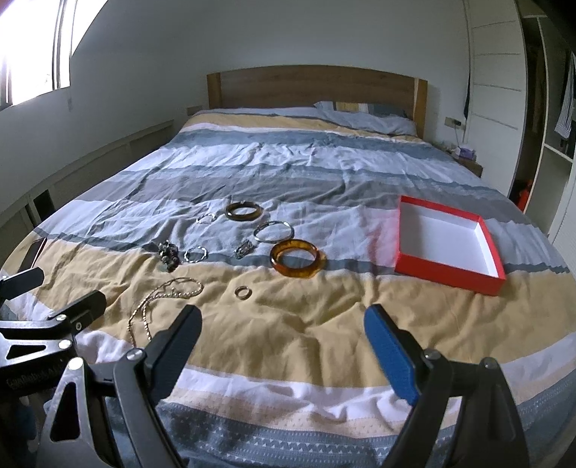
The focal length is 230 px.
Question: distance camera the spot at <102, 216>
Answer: 461 mm

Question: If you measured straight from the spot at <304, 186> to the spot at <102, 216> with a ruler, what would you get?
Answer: 544 mm

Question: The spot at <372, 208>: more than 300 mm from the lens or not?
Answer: yes

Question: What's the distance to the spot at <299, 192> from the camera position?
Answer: 546 mm

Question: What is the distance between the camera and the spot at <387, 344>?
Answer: 89 mm

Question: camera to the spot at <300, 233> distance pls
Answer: 411 mm

